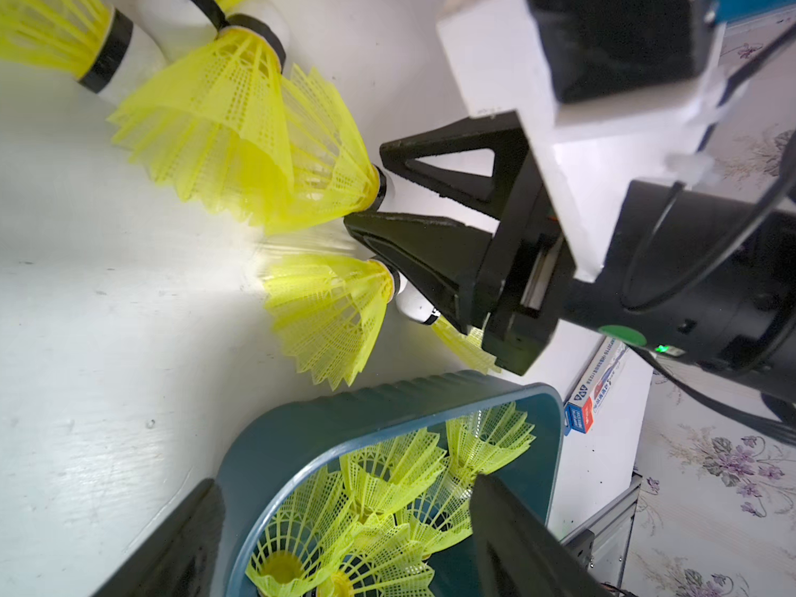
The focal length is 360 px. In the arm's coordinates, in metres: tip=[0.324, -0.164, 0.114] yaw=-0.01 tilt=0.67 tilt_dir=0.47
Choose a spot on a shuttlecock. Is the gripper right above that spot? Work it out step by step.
Shuttlecock: at (67, 14)
Where the gripper would land: (235, 368)
Offset right in the image ≈ -0.050 m
Offset up in the image ≈ 0.125 m
Image right, in the arm's axes = (cos(yaw), sin(yaw)) = (cos(-0.01), sin(-0.01)) = (1.000, -0.010)
Image up, in the arm's axes = (-sin(yaw), cos(yaw)) = (0.010, 1.000)
Move = offset right * image right + offset up * image up = -0.050 * (1.000, -0.010) + 0.125 * (0.010, 1.000) = (-0.049, 0.126) m
New position = tip + move = (0.324, -0.164) + (-0.049, 0.126) = (0.275, -0.038) m
Distance to move = sqrt((-0.049)^2 + 0.126^2) = 0.135 m
Lined up (within 0.02 m)? 0.135 >= 0.02, so no
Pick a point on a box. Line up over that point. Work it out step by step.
Box: at (586, 398)
Where the gripper would land: (235, 368)
Offset right in the image ≈ 0.380 m
Offset up in the image ≈ -0.115 m
Image right, in the arm's axes = (cos(yaw), sin(yaw)) = (cos(-0.01), sin(-0.01)) = (1.000, -0.010)
Image up, in the arm's axes = (-sin(yaw), cos(yaw)) = (0.010, 1.000)
Move = offset right * image right + offset up * image up = 0.380 * (1.000, -0.010) + (-0.115) * (0.010, 1.000) = (0.379, -0.119) m
New position = tip + move = (0.324, -0.164) + (0.379, -0.119) = (0.703, -0.283) m
Distance to move = sqrt(0.379^2 + (-0.119)^2) = 0.397 m
Lined up already (within 0.02 m)? 0.397 >= 0.02, so no
